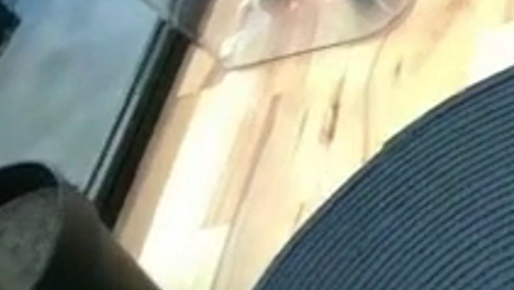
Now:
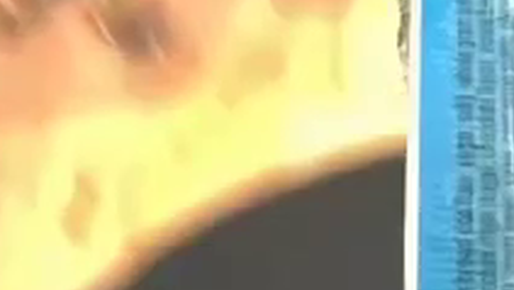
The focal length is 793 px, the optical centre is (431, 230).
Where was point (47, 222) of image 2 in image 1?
[308, 132]
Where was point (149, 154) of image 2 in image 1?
[375, 77]
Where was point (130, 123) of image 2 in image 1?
[361, 55]
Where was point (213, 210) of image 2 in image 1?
[419, 111]
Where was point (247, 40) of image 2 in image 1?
out of view
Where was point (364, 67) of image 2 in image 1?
out of view
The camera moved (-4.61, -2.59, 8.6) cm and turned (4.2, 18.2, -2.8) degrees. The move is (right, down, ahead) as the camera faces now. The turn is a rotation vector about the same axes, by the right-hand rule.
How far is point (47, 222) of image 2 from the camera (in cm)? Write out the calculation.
Match in image 1: (308, 132)
Lens distortion: small
With the camera's turn undone = (308, 132) rotated by (-4.2, -18.2, 2.8) degrees = (33, 171)
Shift in y = 171 - 222 = -51 px
Pixels from centre = 171 - 230 = -59 px
Depth = (focal length × move down - pixels from centre × move ahead) / shift = (793 × (-2.59) - (-59) × 8.6) / (-51) = (-2053.87 - (-507.4)) / (-51) = -1546.47 / (-51) = 30.3 cm
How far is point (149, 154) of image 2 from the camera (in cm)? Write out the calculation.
Match in image 1: (375, 77)
Lens distortion: small
With the camera's turn undone = (375, 77) rotated by (-4.2, -18.2, 2.8) degrees = (116, 119)
Shift in y = 119 - 154 = -35 px
Pixels from centre = 119 - 230 = -111 px
Depth = (focal length × move down - pixels from centre × move ahead) / shift = (793 × (-2.59) - (-111) × 8.6) / (-35) = (-2053.87 - (-954.6)) / (-35) = -1099.27 / (-35) = 31.4 cm
